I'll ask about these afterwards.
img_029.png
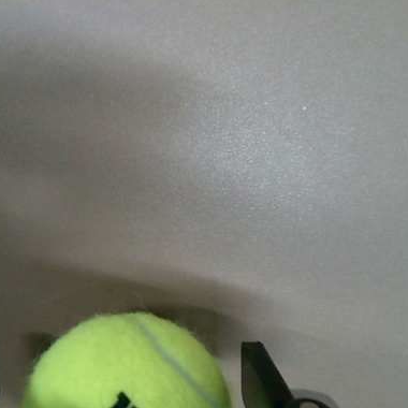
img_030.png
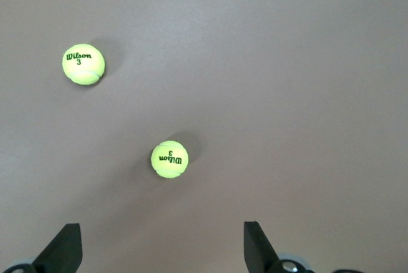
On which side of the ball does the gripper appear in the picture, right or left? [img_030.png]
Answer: right
